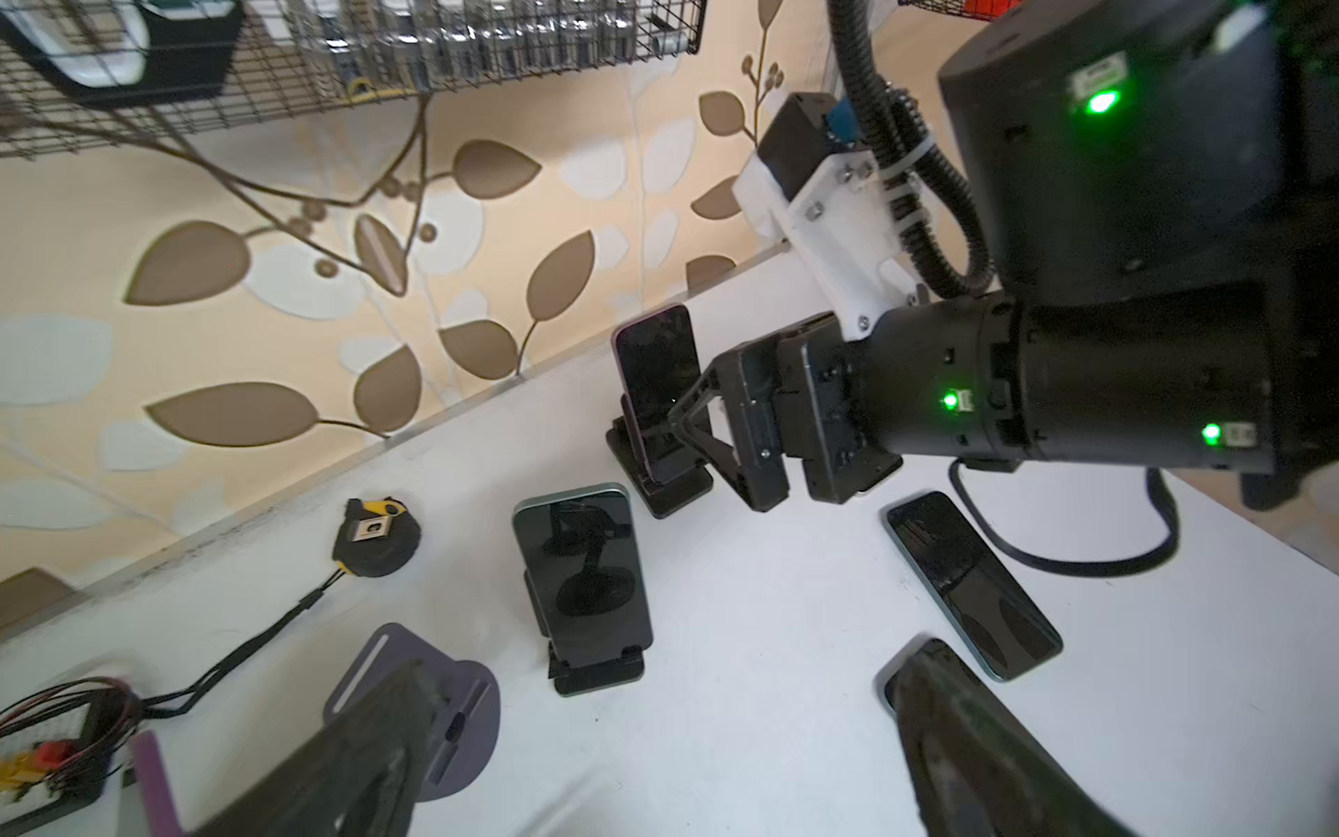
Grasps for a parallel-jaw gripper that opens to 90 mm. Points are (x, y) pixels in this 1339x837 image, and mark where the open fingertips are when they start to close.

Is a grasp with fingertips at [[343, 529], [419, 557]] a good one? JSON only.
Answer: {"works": true}

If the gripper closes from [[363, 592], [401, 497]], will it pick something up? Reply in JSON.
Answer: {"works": true}

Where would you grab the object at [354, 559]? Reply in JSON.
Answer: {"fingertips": [[301, 582], [338, 614]]}

